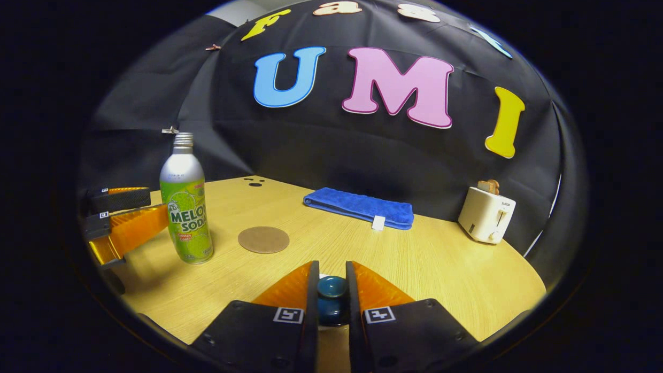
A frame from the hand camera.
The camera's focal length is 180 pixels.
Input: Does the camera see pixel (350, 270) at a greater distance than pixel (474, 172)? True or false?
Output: False.
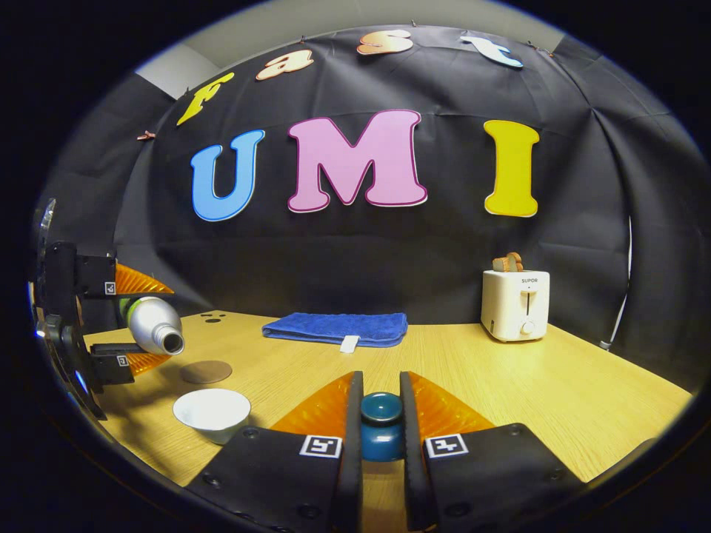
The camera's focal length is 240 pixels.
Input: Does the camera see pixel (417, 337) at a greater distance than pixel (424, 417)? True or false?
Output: True.
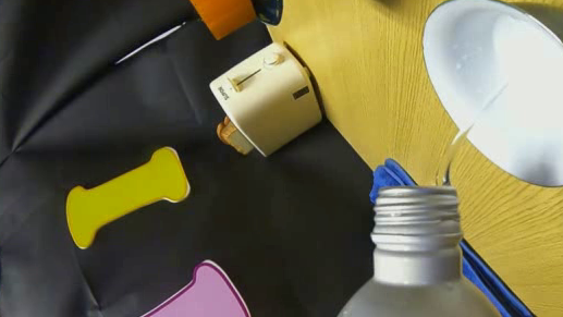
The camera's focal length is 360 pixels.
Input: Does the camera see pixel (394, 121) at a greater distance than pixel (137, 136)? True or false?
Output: False.
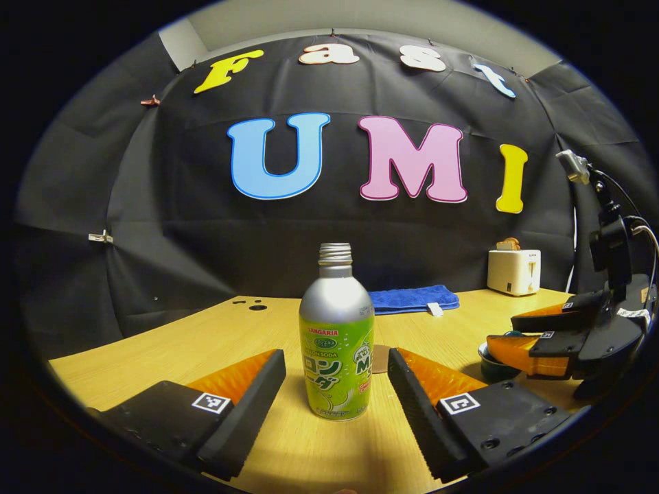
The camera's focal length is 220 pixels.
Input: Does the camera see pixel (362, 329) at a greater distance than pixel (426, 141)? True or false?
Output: False.
